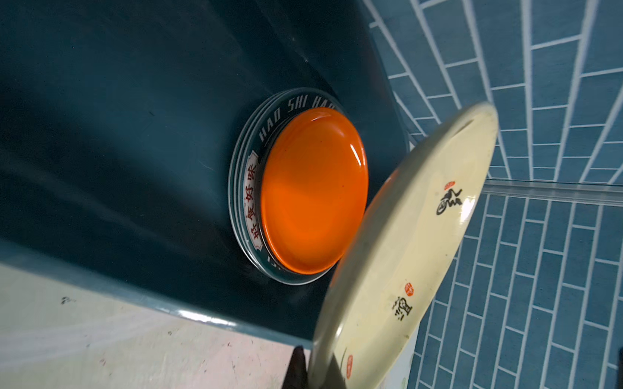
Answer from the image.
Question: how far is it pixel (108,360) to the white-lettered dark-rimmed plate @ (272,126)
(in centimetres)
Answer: That's roughly 19.6 centimetres.

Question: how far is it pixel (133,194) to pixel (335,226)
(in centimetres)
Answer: That's roughly 18.2 centimetres.

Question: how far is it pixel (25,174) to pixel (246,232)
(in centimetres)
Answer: That's roughly 12.7 centimetres.

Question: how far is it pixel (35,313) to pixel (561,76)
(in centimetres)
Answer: That's roughly 49.2 centimetres.

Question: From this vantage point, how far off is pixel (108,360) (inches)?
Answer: Approximately 6.7 inches.

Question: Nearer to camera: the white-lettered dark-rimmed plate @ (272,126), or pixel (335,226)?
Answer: The white-lettered dark-rimmed plate @ (272,126) is nearer.

